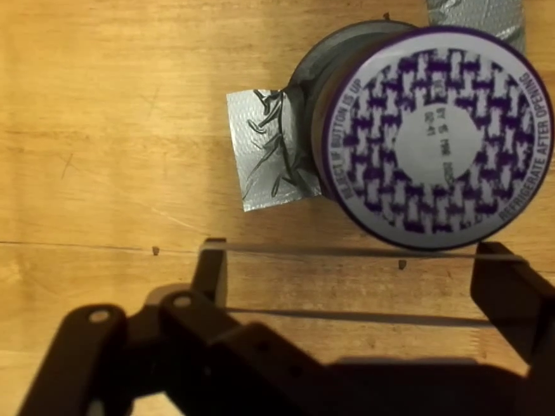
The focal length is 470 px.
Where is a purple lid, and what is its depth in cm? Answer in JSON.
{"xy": [441, 123], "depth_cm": 13.2}
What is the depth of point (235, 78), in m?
0.270
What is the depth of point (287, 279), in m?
0.293
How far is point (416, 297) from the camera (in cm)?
28.7
